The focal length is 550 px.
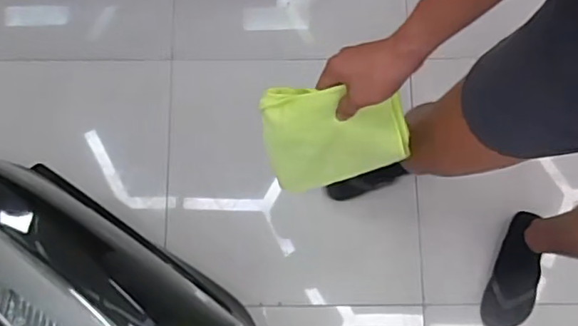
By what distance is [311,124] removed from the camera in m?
0.673

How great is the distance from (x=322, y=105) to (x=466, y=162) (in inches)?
8.83

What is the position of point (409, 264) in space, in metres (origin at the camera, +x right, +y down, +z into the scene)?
(0.291, 0.244, 1.334)

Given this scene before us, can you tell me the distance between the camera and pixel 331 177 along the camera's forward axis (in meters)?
0.784

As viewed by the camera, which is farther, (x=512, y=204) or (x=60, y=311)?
(x=512, y=204)

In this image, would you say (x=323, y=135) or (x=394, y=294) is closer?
(x=323, y=135)

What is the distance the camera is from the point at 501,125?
1.964ft

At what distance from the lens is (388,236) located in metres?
1.347

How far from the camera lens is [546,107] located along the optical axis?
566mm

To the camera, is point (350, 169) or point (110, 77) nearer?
point (350, 169)

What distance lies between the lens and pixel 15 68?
128.6 cm

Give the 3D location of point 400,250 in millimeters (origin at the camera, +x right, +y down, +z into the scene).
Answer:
(272, 212, 1339)

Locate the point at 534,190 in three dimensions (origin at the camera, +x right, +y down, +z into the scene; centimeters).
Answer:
(58.5, 6.6, 131.6)

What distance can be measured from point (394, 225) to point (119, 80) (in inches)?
29.56

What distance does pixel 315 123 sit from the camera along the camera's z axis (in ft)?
2.204

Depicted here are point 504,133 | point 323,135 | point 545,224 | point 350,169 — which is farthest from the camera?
point 545,224

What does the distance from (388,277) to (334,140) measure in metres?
0.729

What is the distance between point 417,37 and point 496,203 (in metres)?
0.905

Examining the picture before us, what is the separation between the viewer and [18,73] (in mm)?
1274

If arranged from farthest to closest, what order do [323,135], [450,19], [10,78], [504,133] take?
[10,78] → [323,135] → [504,133] → [450,19]

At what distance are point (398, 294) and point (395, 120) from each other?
74.8 cm

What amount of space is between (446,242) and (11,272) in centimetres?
97.9

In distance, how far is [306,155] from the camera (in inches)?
28.69
